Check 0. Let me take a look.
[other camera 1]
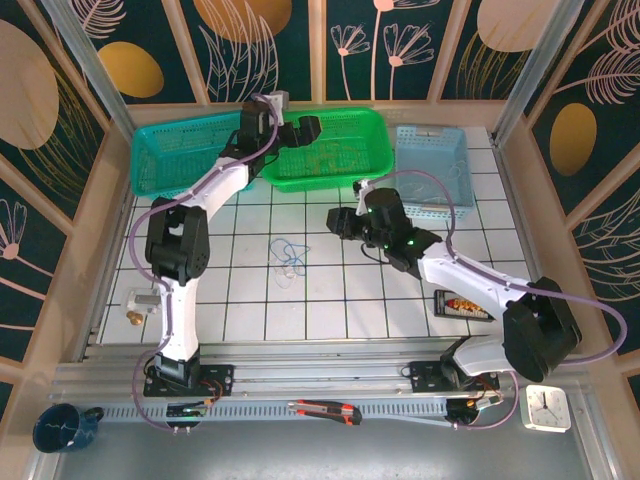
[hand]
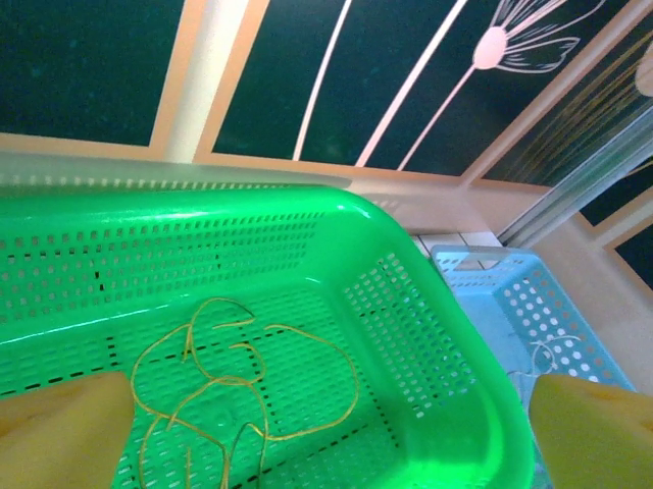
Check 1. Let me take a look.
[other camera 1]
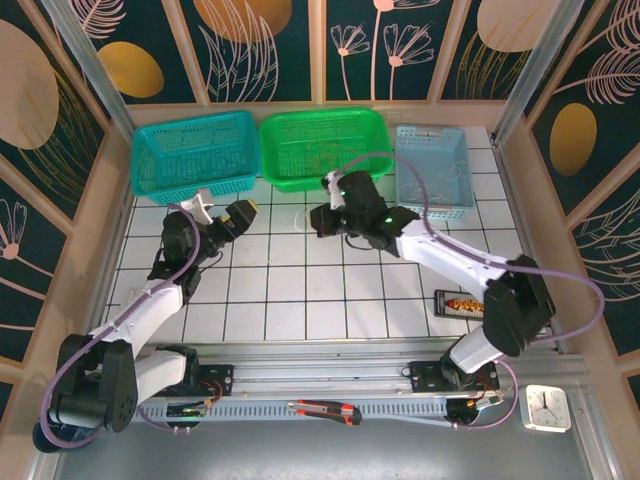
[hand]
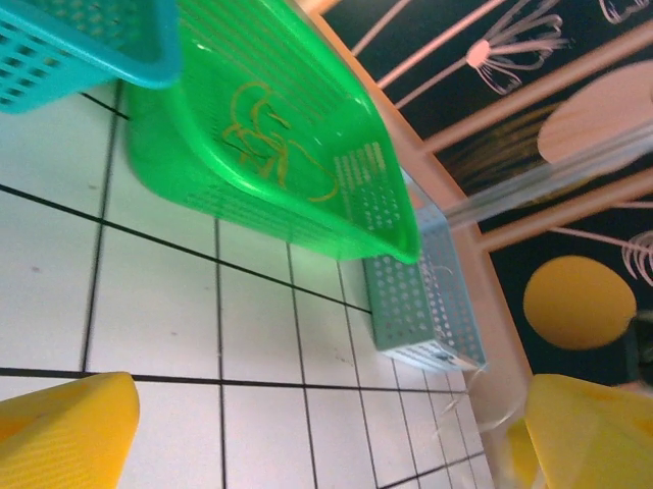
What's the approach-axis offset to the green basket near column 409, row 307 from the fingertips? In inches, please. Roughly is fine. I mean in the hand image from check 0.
~9 inches

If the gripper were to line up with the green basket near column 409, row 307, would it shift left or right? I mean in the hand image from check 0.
Right

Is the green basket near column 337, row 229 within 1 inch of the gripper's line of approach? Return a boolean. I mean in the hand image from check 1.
False

